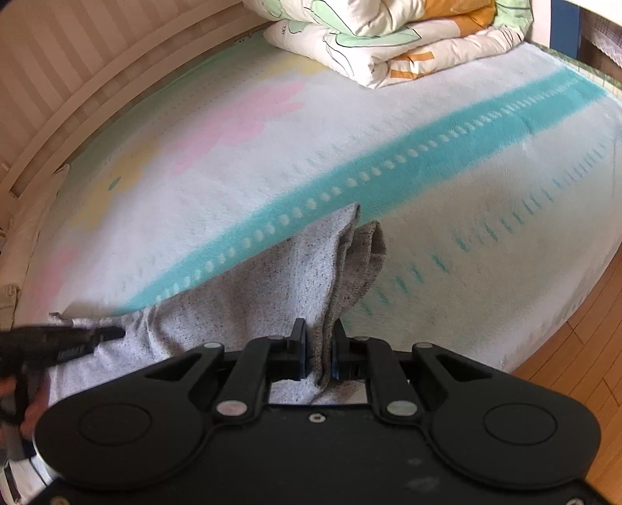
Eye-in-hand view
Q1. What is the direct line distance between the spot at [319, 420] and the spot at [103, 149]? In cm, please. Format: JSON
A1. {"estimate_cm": 111.9}

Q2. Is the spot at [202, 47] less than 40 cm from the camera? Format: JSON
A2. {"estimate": false}

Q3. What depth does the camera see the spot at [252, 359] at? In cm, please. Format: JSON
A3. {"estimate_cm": 8.0}

